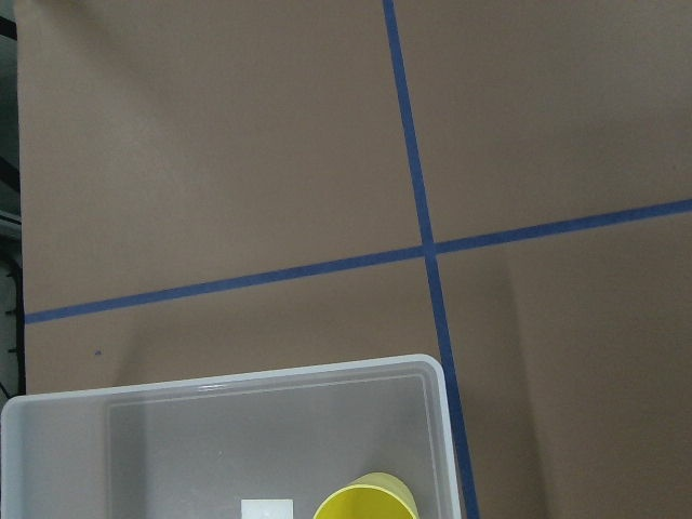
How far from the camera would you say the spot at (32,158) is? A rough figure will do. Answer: roughly 52 centimetres
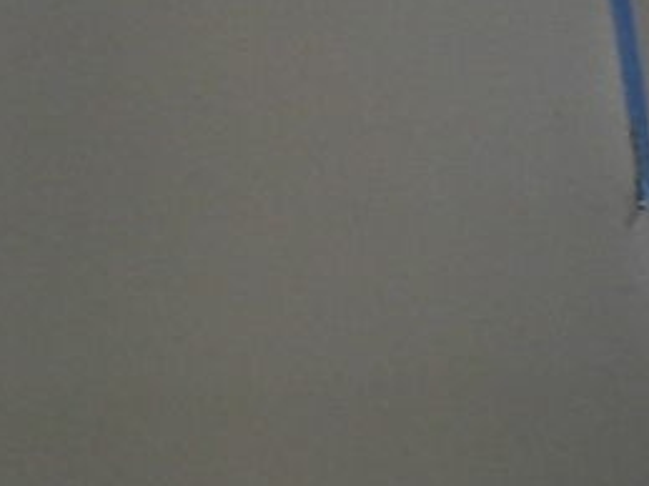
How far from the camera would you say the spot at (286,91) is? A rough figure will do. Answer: roughly 53 centimetres
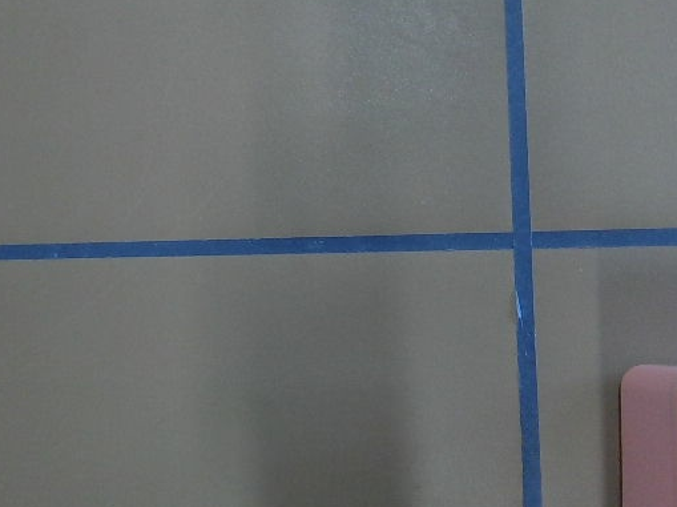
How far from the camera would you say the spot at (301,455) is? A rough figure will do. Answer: roughly 36 centimetres
